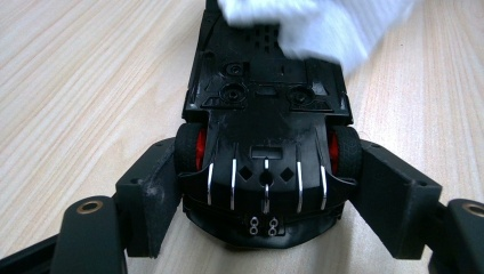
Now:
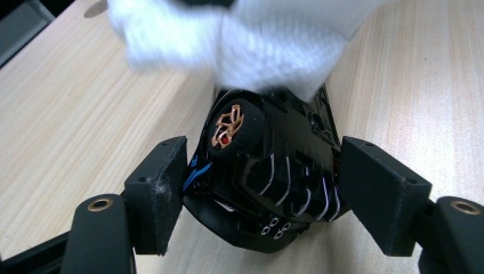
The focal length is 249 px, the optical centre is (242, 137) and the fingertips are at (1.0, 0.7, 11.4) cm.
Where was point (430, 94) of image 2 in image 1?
[405, 78]
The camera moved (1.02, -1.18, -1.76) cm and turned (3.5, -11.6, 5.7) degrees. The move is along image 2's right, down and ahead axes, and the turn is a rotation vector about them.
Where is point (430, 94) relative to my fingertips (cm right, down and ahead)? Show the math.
In image 1: (405, 78)
Lens distortion: small
Corrected for the turn = (405, 78) rotated by (-3.5, 11.6, -5.7) degrees = (478, 64)
Shift in x = 478 - 430 = 48 px
Pixels from centre = 478 - 242 = 236 px
Depth = (focal length · move right - pixels from centre · move ahead) / shift = (249 · 1.02 - 236 · (-1.76)) / 48 = (253.98 - (-415.36)) / 48 = 669.34 / 48 = 13.9 cm
Right of the camera ≈ 10.7 cm
Down from the camera ≈ -2.4 cm
From the fingertips = (right, down, depth) - fingertips = (10.7, -2.4, 13.9) - (1.0, 0.7, 11.4) = (9.7, -3.1, 2.5) cm
Between the fingers? no
